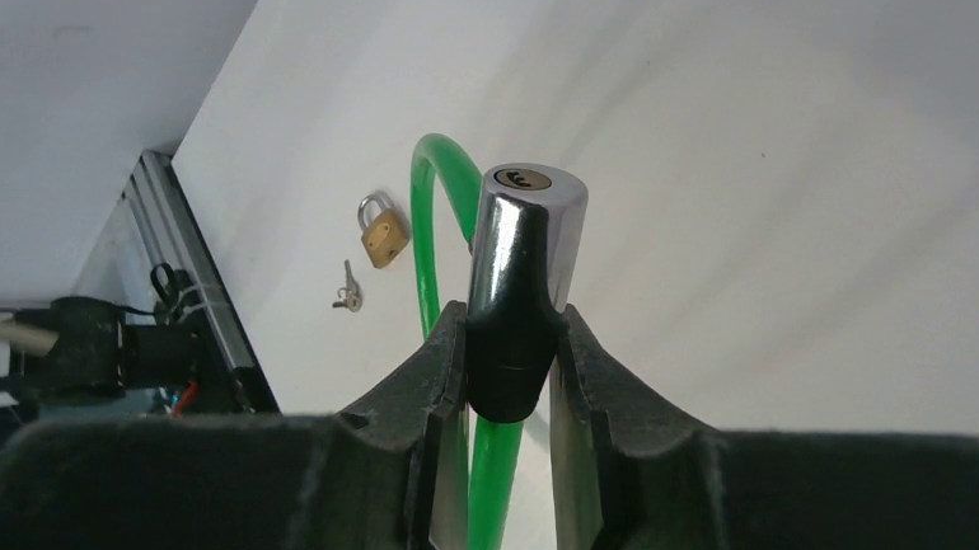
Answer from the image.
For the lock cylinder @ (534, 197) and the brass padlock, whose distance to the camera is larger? the brass padlock
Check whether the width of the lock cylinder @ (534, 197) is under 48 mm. yes
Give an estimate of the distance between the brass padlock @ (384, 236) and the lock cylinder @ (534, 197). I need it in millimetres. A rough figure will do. 336 mm
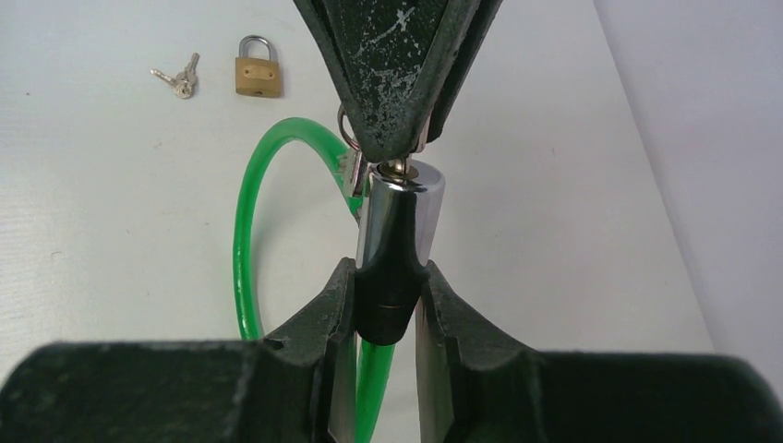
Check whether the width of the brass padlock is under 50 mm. yes
